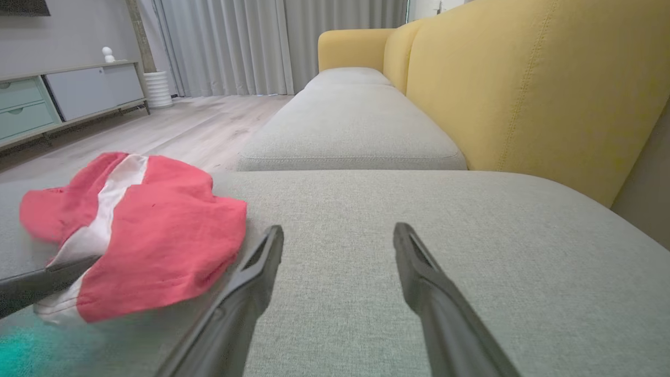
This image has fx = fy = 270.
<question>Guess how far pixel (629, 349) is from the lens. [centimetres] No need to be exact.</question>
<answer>17</answer>
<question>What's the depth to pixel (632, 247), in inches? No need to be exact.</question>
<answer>10</answer>
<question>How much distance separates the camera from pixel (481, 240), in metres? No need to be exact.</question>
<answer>0.27</answer>
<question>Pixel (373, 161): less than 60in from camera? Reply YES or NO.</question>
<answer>YES</answer>
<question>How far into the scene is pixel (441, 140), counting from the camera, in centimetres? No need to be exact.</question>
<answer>69</answer>
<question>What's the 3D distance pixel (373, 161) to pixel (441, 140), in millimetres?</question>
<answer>196</answer>
